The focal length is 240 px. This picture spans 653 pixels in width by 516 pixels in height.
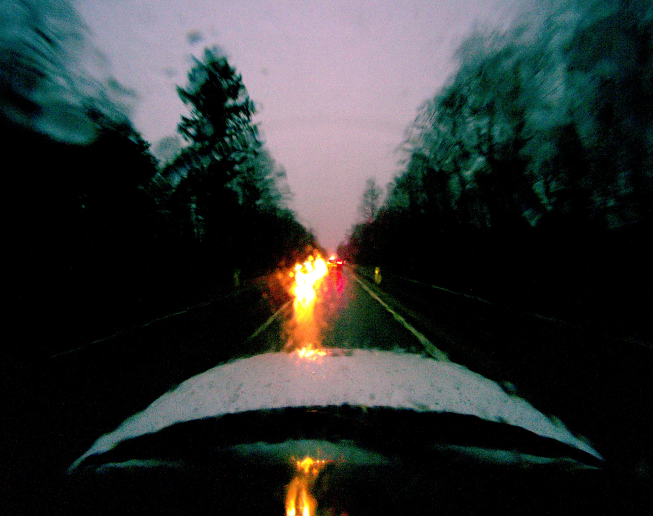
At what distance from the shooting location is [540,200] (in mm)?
12023

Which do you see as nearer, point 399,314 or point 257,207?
point 399,314

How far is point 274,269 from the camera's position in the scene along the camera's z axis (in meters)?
41.5

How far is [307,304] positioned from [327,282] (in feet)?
56.8

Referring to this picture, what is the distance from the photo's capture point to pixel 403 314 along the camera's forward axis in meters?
6.68

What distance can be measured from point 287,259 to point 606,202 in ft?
187

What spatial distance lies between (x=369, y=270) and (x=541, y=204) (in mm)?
9213

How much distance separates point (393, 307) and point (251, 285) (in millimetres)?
11208

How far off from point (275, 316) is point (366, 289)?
6.58m

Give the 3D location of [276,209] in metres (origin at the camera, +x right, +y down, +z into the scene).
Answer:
(-7.44, -6.32, 33.17)

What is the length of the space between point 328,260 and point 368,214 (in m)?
32.0

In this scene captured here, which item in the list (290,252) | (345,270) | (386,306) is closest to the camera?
(386,306)

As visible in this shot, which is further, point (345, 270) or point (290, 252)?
point (290, 252)

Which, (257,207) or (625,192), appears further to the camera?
(257,207)

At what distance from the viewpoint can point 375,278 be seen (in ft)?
50.4

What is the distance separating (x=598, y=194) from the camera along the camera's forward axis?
8938mm

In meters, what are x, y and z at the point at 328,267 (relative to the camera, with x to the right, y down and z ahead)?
(-0.23, 1.07, 25.21)

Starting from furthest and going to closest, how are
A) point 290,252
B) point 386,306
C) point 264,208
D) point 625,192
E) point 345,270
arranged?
point 290,252
point 264,208
point 345,270
point 625,192
point 386,306

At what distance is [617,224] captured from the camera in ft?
26.2

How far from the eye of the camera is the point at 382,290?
11.6 meters

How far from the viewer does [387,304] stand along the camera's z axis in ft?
26.2

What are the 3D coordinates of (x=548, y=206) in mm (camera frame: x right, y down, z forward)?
(9895, -2228, 11120)

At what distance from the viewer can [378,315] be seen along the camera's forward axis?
659 cm
